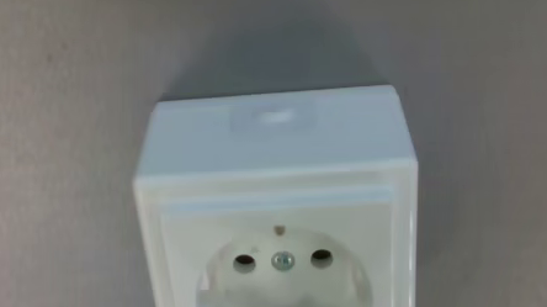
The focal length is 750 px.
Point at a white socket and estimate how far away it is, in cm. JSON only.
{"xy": [299, 175], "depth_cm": 15.5}
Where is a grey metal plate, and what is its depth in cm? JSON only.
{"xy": [519, 46], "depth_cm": 19.0}
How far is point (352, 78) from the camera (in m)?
0.194
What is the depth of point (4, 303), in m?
0.228
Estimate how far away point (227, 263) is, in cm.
17.9
